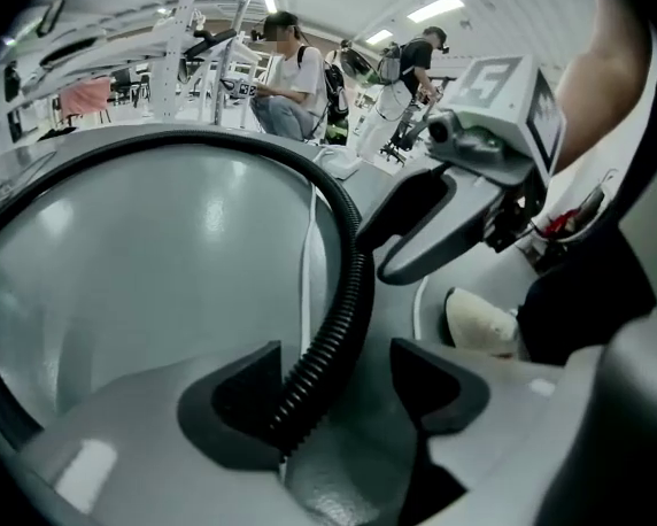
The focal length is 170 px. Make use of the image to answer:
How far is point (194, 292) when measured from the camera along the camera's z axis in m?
0.148

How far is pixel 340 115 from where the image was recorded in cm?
101.7

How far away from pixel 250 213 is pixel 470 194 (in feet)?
0.858

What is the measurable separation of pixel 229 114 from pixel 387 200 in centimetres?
334.7

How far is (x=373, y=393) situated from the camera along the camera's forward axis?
5.56 inches

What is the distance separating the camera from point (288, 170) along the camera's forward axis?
365 millimetres

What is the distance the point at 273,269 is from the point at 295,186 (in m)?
0.209

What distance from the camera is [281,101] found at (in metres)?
0.716

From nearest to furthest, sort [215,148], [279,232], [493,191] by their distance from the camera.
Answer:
[493,191], [279,232], [215,148]

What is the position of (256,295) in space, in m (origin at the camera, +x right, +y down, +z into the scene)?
(-0.073, 0.034, 0.170)

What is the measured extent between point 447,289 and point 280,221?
0.301m

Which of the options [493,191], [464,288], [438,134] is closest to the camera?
[493,191]

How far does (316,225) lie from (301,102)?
1010mm

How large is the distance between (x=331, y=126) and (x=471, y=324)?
1.477 metres

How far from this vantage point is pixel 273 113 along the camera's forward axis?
2.532 feet

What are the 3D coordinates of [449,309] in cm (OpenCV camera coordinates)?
(17.0, 6.8, 21.1)

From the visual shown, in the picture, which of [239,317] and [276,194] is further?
[276,194]

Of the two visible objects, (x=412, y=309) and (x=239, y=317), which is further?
(x=412, y=309)

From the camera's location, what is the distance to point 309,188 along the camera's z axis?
337 mm

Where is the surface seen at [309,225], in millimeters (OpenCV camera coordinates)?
(-29, -57, 259)

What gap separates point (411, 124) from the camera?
2.473 metres

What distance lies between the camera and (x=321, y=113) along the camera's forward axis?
0.921 metres
